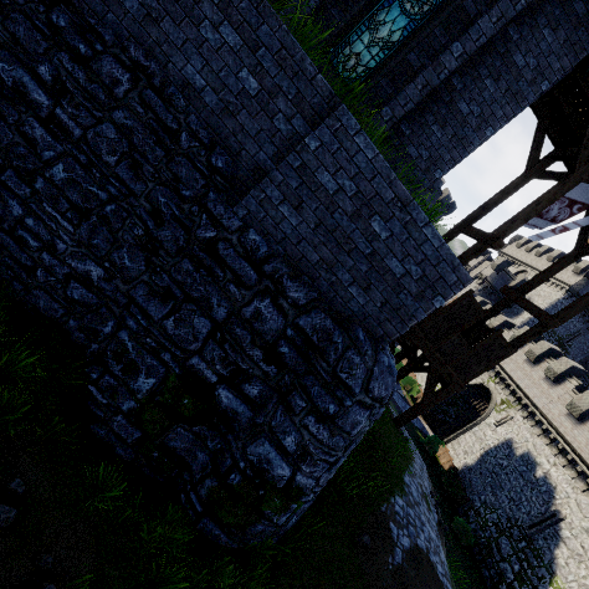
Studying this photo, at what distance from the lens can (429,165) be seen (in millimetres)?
10420

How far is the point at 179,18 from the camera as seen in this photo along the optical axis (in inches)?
228

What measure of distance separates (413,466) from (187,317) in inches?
420

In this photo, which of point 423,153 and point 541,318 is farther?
point 541,318

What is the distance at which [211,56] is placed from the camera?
590 cm

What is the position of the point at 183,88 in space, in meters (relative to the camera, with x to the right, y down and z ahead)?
(-1.61, -2.95, 6.05)

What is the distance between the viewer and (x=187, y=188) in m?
6.27

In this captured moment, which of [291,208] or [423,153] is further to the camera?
[423,153]

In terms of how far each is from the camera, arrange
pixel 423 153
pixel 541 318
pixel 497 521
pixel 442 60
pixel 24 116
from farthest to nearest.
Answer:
pixel 497 521 > pixel 541 318 > pixel 423 153 > pixel 442 60 > pixel 24 116

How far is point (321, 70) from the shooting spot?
31.6 ft

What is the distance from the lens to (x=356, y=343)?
673cm

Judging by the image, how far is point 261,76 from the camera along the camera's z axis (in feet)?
19.5

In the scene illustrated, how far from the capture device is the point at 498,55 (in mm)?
9604

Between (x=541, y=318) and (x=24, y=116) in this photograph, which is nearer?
(x=24, y=116)

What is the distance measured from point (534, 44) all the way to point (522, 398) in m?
26.7

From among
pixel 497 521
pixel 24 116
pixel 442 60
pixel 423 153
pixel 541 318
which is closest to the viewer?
pixel 24 116

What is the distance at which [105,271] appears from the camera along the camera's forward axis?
21.2 ft

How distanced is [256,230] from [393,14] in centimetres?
679

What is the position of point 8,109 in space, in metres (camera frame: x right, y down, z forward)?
(-4.07, -2.59, 5.98)

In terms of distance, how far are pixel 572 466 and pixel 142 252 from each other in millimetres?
27731

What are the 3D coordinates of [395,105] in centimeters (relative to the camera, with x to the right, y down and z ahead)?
(239, -442, 967)

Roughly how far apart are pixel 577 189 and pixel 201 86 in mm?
14050

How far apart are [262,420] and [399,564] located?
19.6 ft
